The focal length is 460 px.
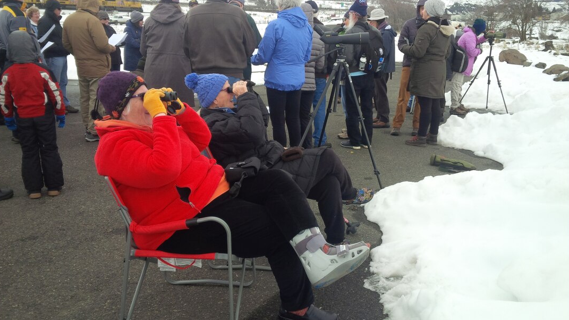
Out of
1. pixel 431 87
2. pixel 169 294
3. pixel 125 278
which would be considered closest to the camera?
pixel 125 278

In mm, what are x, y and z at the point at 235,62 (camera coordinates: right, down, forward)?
(-514, -1019, 4782)

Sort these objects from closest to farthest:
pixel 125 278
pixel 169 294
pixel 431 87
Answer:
1. pixel 125 278
2. pixel 169 294
3. pixel 431 87

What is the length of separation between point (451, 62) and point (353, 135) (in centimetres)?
282

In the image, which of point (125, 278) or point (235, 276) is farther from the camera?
point (235, 276)

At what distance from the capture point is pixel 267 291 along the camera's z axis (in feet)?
9.58

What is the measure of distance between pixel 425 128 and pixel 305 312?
4.36m

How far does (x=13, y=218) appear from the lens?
13.0 feet

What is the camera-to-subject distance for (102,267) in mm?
3181

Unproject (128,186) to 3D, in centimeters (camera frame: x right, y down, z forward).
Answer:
(-78, 13, 227)

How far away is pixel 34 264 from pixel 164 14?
298 centimetres

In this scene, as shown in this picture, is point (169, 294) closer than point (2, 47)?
Yes

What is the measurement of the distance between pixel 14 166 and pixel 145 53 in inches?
79.7

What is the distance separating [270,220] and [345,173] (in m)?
1.02

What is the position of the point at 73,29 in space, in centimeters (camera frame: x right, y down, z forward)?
(-278, -171, 597)

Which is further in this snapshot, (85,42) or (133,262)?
(85,42)

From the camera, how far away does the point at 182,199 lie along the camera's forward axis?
2342mm

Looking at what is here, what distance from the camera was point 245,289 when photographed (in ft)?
9.65

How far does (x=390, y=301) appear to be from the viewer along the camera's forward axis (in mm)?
2703

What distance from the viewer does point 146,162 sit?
2.13 meters

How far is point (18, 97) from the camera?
4266 mm

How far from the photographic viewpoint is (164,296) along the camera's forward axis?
2.86 metres

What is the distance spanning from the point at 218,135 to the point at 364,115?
11.4ft
